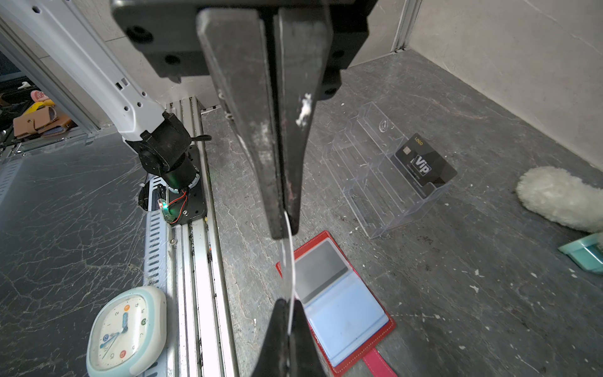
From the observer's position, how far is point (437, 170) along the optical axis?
0.31 m

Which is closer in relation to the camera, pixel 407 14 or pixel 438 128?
pixel 438 128

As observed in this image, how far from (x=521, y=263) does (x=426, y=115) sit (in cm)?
33.5

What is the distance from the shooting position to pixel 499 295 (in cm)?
30.0

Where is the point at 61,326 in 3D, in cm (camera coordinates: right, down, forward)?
(-35.3, 20.0, 32.7)

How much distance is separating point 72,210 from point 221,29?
1.929 ft

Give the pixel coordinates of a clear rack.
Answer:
(368,195)

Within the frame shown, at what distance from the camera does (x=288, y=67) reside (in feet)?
0.25

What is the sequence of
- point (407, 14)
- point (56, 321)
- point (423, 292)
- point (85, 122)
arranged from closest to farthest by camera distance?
point (423, 292) < point (56, 321) < point (85, 122) < point (407, 14)

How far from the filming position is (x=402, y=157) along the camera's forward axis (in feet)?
1.14

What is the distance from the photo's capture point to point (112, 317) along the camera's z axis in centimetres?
30.0

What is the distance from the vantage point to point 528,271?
312 millimetres

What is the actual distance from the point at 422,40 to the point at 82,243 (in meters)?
1.03

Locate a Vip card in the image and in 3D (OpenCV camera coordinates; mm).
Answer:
(424, 166), at (206, -31, 320)

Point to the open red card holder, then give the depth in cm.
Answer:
(342, 310), 30.0 cm

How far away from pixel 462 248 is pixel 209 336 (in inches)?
16.17

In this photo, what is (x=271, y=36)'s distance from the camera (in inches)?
3.12

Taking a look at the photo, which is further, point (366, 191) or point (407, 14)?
point (407, 14)

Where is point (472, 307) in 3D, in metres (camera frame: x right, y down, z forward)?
(0.257, 0.155, 0.295)

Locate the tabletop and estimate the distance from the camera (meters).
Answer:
(457, 277), 0.317 meters

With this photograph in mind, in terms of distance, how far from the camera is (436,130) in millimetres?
485
